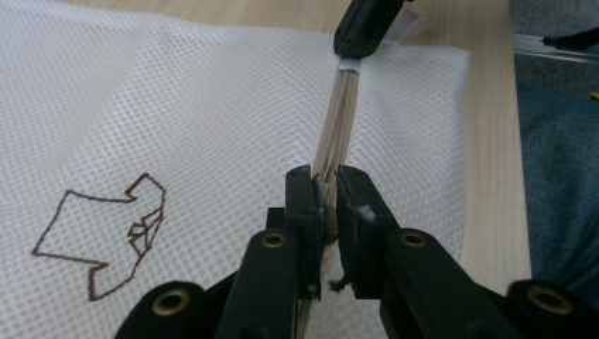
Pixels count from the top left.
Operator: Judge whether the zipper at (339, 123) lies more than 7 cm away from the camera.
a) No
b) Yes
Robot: b) Yes
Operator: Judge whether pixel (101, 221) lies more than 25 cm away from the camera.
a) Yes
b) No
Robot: b) No
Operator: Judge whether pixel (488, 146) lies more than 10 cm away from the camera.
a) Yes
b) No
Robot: a) Yes
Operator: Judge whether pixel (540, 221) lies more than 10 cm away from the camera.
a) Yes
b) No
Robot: a) Yes
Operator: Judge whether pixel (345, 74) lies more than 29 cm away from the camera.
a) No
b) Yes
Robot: a) No
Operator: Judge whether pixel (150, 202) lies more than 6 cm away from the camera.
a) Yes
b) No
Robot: a) Yes
